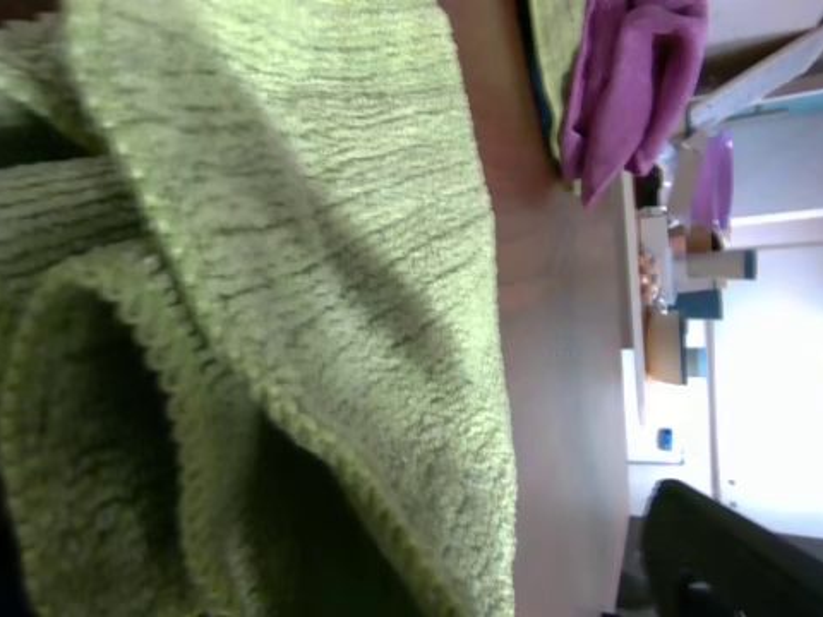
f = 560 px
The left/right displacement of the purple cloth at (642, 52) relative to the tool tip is 17.0 centimeters to the right.
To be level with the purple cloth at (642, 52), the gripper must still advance 32.8 centimeters.
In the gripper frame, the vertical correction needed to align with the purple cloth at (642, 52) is 6.4 centimeters up.
